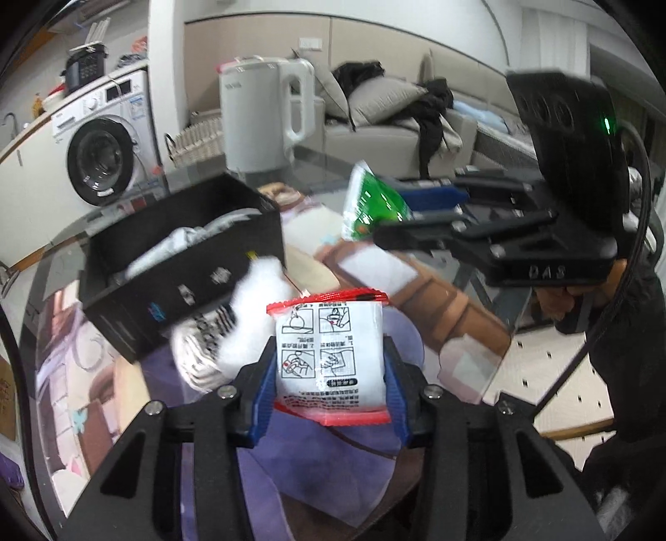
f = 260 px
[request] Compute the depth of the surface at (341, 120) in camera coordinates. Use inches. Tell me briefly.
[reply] The camera sees the surface at (341, 120) at a depth of 48.1 in.
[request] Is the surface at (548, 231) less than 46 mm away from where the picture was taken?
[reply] No.
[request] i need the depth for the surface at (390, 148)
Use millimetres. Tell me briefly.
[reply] The surface at (390, 148) has a depth from the camera of 1276 mm.
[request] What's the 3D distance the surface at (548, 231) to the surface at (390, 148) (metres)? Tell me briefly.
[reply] The surface at (390, 148) lies at a distance from the surface at (548, 231) of about 1.383 m.
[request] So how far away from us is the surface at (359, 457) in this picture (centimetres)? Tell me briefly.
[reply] Seen from the camera, the surface at (359, 457) lies at a depth of 13.1 cm.
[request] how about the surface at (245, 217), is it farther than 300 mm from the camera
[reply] No.
